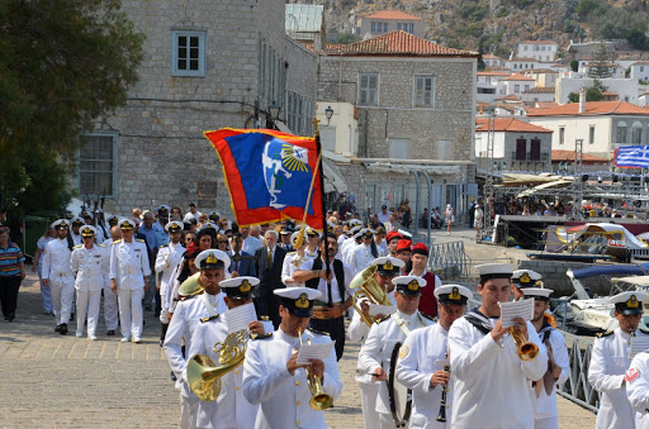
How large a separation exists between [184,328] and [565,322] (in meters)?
16.9

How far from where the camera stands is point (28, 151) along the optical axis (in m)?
22.0

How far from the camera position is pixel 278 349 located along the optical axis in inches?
302

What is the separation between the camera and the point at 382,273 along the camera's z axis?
37.3 ft

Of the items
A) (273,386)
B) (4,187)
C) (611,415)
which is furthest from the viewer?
(4,187)

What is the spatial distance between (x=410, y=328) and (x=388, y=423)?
786 mm

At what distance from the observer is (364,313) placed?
36.0 ft

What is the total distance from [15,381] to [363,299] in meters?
5.15

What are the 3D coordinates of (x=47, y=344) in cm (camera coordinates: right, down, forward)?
(-394, 186, 1755)

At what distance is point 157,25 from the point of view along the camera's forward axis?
105ft

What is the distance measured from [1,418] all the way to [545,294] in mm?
5805

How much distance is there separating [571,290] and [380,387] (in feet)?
88.3

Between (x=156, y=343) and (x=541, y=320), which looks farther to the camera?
(x=156, y=343)

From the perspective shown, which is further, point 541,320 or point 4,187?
point 4,187

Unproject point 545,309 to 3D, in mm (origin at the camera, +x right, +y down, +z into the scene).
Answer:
(1729, 743, 9535)

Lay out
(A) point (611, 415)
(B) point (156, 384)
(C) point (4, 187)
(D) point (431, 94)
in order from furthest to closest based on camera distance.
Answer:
(D) point (431, 94), (C) point (4, 187), (B) point (156, 384), (A) point (611, 415)

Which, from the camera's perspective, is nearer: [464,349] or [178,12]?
[464,349]

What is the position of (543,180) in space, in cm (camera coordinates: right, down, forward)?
(1031, -161, 5755)

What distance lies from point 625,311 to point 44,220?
21.0 m

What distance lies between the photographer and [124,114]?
1274 inches

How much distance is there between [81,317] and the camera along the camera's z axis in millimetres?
18701

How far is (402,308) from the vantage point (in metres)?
9.64

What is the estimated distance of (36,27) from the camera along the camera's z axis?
72.3ft
